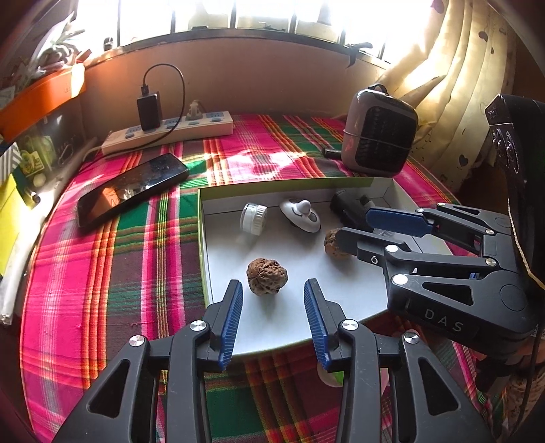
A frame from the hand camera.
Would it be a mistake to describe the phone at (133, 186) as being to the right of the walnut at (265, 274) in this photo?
yes
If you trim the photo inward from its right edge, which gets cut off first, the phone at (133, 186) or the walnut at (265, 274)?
the walnut
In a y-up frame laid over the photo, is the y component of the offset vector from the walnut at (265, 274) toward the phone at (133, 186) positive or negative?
positive
